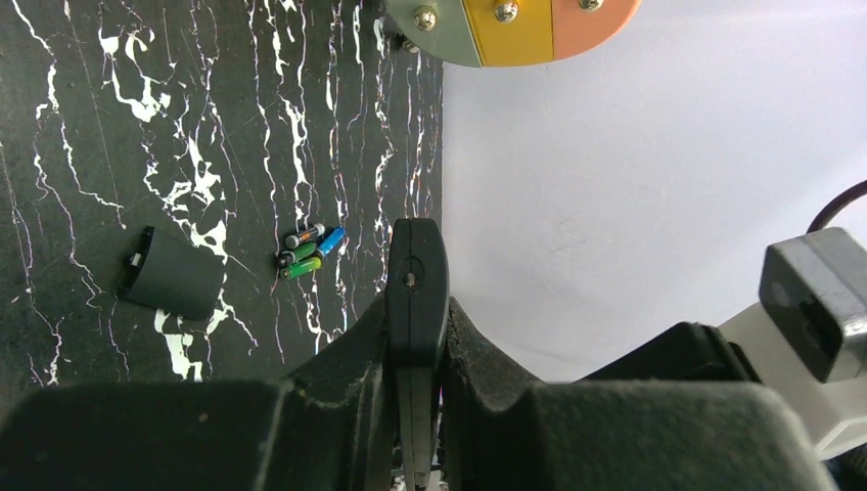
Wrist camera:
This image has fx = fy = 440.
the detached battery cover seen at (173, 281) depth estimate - 24 centimetres.
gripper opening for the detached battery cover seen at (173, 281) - 4 centimetres.
